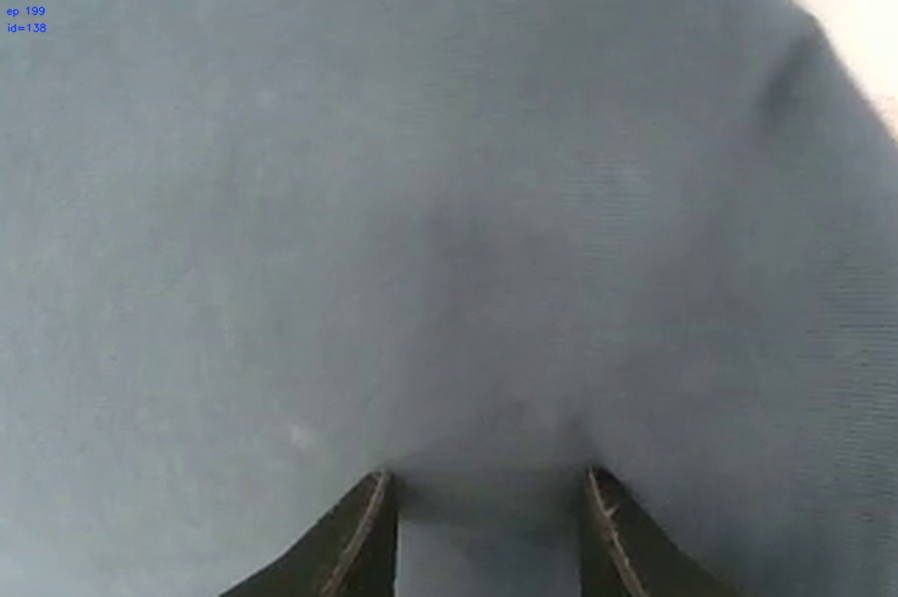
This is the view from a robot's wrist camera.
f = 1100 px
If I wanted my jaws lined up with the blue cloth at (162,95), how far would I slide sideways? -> Left by 0.047 m
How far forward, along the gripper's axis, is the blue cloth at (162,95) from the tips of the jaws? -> About 0.048 m
